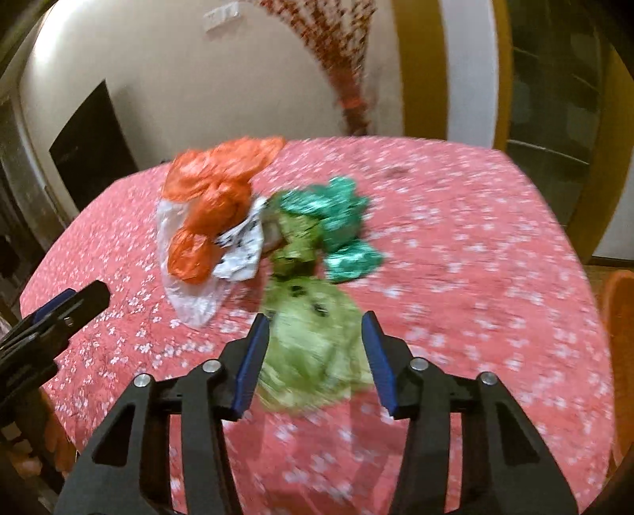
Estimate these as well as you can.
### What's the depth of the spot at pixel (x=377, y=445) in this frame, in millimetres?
101 millimetres

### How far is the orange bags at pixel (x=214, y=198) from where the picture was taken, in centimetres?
17.7 centimetres

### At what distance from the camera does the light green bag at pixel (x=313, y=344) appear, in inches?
5.5 inches

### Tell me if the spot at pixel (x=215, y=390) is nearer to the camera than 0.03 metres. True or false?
false

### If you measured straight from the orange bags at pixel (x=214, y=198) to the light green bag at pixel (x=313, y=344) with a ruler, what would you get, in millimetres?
130 millimetres

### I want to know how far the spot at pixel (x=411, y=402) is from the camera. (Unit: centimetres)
6.1 centimetres

